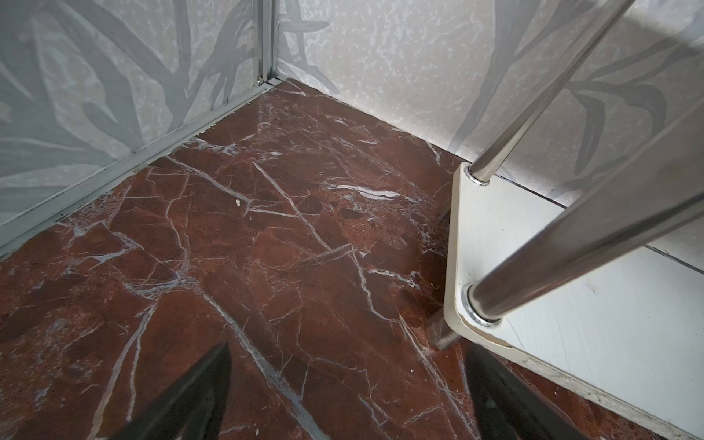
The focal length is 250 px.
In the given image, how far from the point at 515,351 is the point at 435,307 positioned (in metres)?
0.08

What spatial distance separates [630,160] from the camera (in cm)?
10.2

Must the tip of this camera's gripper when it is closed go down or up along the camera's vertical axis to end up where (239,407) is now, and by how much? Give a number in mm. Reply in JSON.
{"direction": "down", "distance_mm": 63}

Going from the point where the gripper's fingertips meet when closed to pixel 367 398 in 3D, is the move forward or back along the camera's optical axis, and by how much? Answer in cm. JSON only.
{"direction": "forward", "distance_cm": 8.7}

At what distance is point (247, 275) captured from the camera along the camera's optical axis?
0.21 m

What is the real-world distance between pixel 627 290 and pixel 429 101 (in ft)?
1.17

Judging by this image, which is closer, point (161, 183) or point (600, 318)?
point (600, 318)

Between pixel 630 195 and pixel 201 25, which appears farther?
pixel 201 25

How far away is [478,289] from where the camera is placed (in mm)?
169

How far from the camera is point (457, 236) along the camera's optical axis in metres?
0.21

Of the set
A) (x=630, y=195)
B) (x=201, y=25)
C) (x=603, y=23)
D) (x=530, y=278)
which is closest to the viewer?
(x=630, y=195)

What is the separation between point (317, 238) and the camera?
0.26m

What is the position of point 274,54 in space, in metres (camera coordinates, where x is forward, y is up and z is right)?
(0.466, 0.291, -0.144)

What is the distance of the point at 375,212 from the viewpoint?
0.988 feet

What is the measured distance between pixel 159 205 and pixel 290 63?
37.1cm

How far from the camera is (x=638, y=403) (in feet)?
0.54

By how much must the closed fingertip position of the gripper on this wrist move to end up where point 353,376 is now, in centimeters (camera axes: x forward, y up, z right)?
(9.3, -6.1, 0.3)

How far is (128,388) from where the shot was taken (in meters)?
0.15

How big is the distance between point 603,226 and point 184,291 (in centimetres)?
25.8

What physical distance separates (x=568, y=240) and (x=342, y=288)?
165 mm

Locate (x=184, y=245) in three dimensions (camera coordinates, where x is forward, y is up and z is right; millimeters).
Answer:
(213, -22, -144)

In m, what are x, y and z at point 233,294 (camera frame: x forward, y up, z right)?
(0.200, -0.057, -0.095)

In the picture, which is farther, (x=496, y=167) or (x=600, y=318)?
(x=496, y=167)

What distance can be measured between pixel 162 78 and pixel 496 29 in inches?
18.33

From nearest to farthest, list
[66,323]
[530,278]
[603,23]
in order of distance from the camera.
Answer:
[530,278] → [66,323] → [603,23]

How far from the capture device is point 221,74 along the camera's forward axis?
407 mm

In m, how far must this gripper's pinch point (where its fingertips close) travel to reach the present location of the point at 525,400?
0.06
